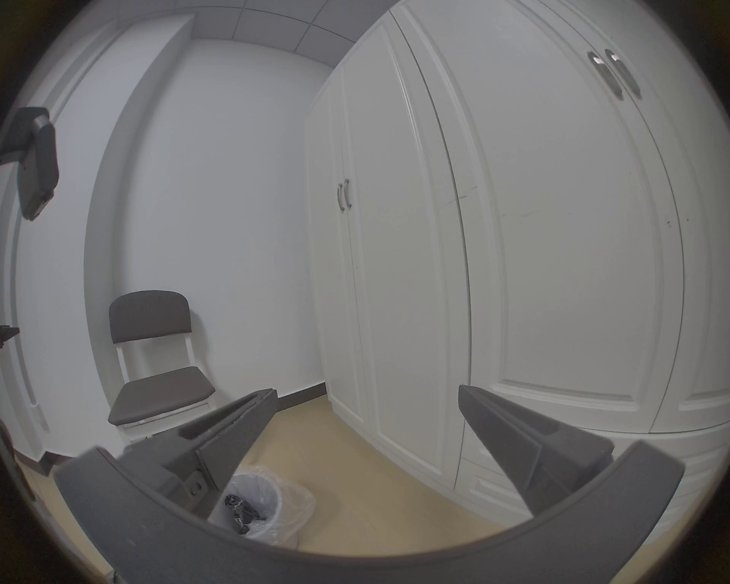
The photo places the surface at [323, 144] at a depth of 763 millimeters.
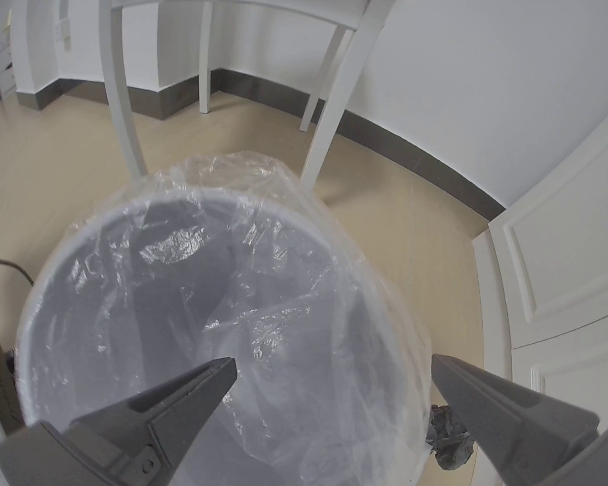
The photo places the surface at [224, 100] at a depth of 672 millimeters.
